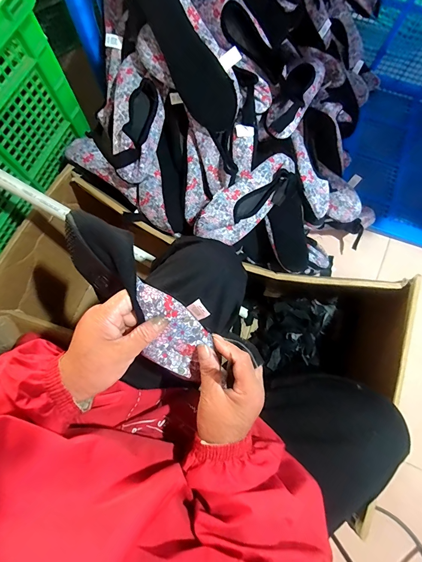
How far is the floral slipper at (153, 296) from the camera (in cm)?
35.0
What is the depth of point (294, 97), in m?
0.623
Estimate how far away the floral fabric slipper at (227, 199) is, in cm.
62.9
